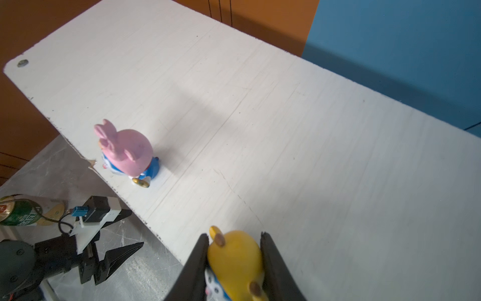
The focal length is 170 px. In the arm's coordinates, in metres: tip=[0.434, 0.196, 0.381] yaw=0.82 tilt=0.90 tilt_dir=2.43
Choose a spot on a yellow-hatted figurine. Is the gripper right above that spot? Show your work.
Yellow-hatted figurine: at (235, 257)
Going straight down, the gripper lands at: (236, 243)
Offset right in the image ≈ 0.001 m
Offset up in the image ≈ -0.005 m
Image right, in the arm's axes = (cos(yaw), sin(yaw)) = (cos(0.82), sin(0.82)) = (0.682, 0.731)
Image up, in the arm's axes = (-sin(yaw), cos(yaw)) = (-0.731, 0.682)
Move = offset right · image right + offset up · image up = 0.001 · (0.682, 0.731) + (-0.005) · (-0.731, 0.682) = (0.004, -0.003) m
New position = tip + move = (0.434, 0.196) + (0.004, -0.003) = (0.438, 0.193) m
Length of the move = √(0.004² + (-0.003)²) = 0.005 m
Lined up (within 0.02 m)? 0.005 < 0.02, so yes
